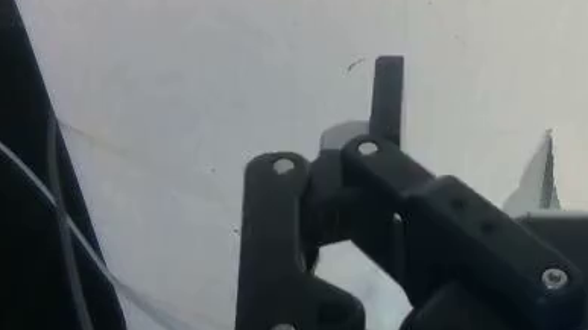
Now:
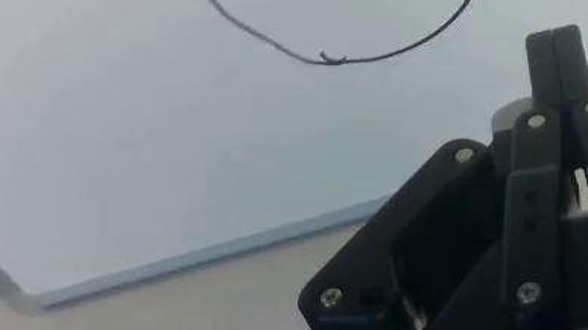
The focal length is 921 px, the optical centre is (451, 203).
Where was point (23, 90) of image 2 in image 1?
out of view
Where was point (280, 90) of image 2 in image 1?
out of view
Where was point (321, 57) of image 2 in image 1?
out of view
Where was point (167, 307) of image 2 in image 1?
out of view
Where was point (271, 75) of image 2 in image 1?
out of view
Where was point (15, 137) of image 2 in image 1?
out of view
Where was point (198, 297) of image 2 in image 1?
out of view
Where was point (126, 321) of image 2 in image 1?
out of view
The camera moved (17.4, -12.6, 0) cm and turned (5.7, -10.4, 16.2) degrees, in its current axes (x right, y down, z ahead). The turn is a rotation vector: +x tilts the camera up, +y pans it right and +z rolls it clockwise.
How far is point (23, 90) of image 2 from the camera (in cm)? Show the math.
Same point in image 1: out of view, so can't triangulate
Depth by eye ≈ 51.2 cm
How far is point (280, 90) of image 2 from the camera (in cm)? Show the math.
Same point in image 1: out of view, so can't triangulate
Depth by eye ≈ 51.5 cm
